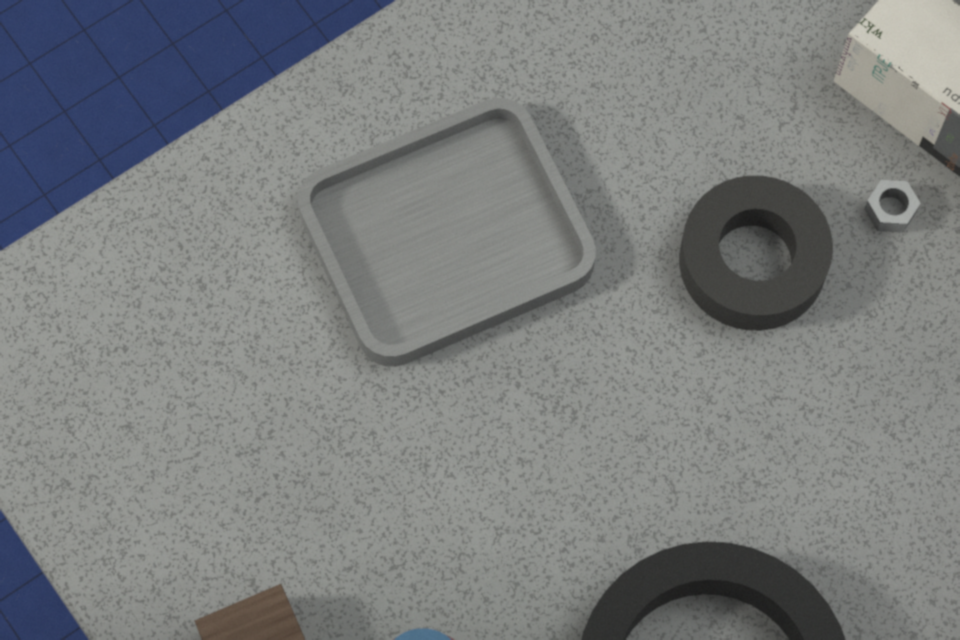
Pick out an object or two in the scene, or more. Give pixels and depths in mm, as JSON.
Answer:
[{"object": "tray", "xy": [446, 231], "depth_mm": 1109}]

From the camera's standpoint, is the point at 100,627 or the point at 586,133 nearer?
the point at 100,627

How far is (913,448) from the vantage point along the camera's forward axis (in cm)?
108.1

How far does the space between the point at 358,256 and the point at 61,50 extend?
0.998 metres

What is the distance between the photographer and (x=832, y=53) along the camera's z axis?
114.2 cm

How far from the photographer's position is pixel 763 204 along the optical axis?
1097 mm

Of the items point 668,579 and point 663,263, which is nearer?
point 668,579

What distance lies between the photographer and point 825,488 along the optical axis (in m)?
1.075

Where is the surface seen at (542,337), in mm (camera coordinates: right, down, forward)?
(26, 7, 1096)

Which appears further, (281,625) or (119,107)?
(119,107)

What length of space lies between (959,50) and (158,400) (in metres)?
0.360

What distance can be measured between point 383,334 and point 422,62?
0.415 feet

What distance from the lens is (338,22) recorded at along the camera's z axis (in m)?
2.058

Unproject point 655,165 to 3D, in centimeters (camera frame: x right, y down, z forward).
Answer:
(7.5, -6.6, 112.3)

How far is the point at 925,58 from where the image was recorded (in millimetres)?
1089

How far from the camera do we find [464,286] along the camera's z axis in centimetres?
110.1

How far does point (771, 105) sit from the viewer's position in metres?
1.134

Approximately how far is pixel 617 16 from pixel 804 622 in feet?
0.929
